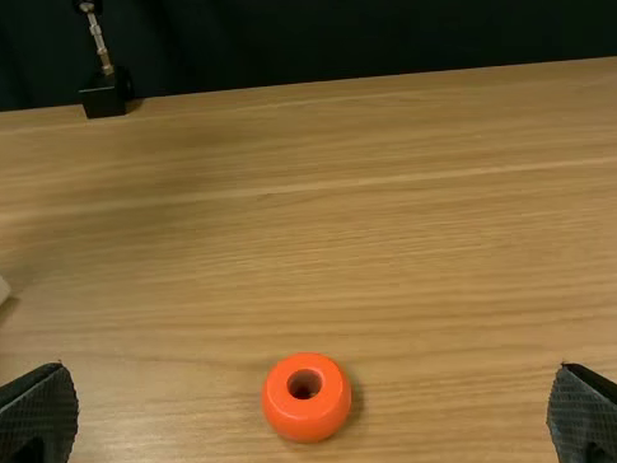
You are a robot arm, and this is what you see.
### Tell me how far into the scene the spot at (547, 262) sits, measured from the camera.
I'd estimate 32 cm.

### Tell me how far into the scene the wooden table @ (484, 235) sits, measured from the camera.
I'd estimate 35 cm.

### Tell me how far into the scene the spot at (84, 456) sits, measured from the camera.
I'd estimate 25 cm.

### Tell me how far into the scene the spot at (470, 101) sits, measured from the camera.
I'd estimate 52 cm.

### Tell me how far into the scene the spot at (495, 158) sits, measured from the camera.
I'd estimate 43 cm.

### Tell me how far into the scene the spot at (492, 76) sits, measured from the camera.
I'd estimate 56 cm.

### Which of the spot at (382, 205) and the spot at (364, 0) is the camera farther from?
The spot at (364, 0), I'd say.

